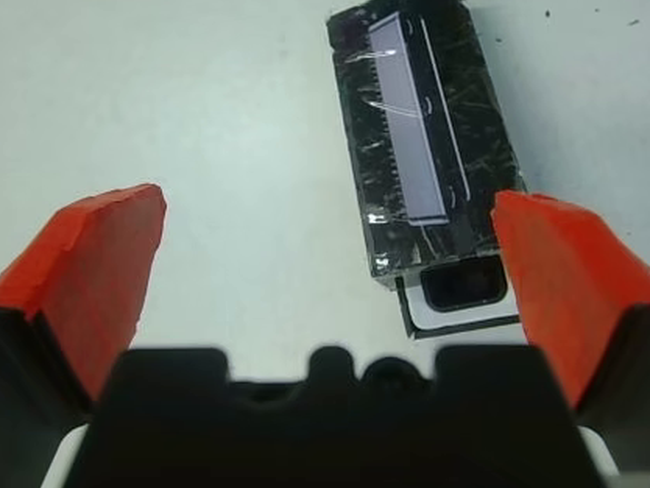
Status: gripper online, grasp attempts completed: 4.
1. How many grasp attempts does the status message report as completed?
The status message reports 4 completed grasp attempts.
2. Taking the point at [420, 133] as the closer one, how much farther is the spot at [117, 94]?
The gap is 10.1 cm.
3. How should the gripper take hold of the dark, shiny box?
Grasp it gently by its long sides.
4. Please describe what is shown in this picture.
A gripper with two red-orange fingers is positioned above a pale surface, on which a glossy black box with a white and black end section rests.
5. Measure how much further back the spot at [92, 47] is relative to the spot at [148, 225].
The gap is 17.0 cm.
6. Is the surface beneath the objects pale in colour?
Yes, it is.
